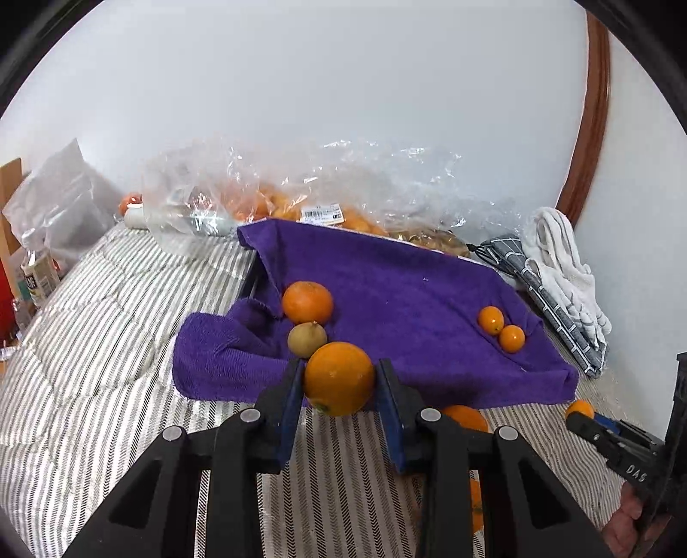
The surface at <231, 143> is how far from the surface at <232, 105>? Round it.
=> I'd say 8 cm.
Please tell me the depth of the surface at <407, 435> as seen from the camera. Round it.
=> The surface at <407, 435> sits about 7 cm away.
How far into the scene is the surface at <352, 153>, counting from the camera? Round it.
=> About 37 cm.
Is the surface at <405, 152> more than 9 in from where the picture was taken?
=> yep
